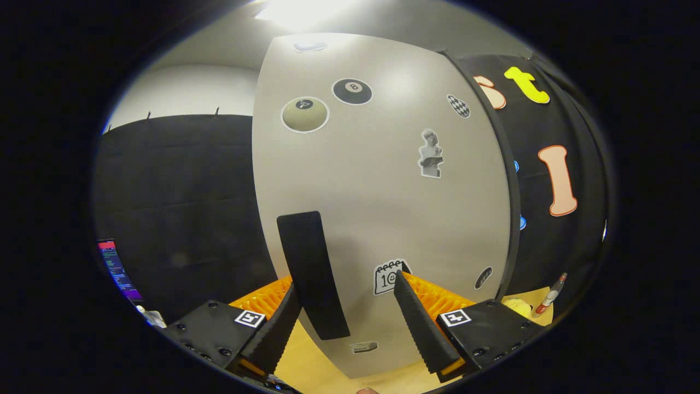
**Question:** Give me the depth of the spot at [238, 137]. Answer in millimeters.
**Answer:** 876 mm.

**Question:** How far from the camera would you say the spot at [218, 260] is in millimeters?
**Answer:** 685 mm.

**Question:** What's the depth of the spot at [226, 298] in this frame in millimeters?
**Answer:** 643 mm.

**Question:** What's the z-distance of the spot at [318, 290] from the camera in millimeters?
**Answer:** 120 mm.

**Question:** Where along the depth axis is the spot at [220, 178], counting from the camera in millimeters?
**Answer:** 777 mm.

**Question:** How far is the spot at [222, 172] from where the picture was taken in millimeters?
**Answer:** 788 mm.

